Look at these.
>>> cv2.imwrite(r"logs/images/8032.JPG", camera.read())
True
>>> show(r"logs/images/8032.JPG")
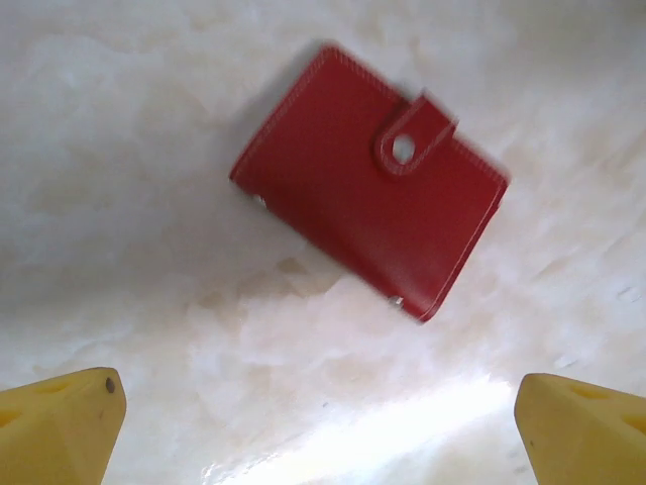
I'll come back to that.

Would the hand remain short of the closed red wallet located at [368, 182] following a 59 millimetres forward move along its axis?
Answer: yes
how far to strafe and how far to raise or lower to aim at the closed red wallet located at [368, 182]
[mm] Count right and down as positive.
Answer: [20, -23]
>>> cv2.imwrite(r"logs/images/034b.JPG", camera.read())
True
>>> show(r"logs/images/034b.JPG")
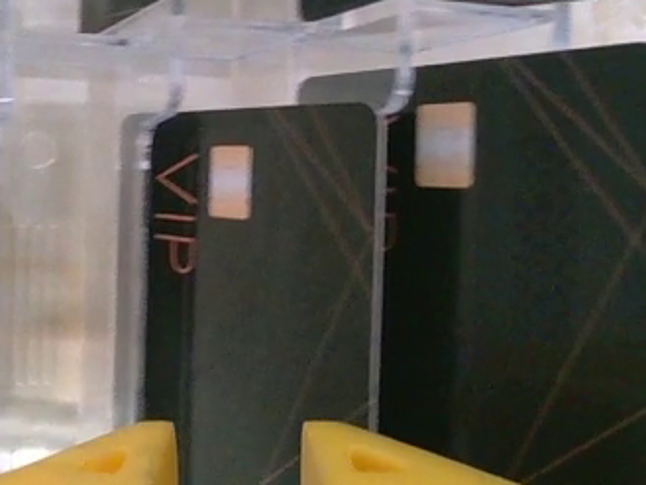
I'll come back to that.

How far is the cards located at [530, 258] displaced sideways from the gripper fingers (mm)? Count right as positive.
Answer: 32
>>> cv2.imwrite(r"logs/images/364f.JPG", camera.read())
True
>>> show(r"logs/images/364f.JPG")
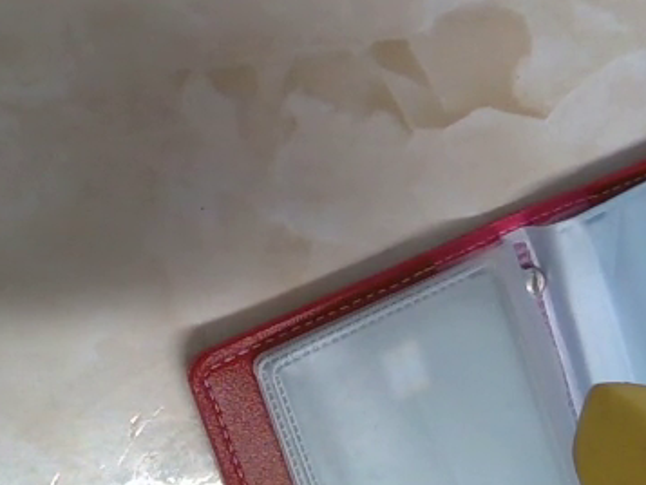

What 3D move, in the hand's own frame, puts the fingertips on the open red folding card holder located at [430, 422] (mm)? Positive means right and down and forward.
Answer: [45, 47, 43]
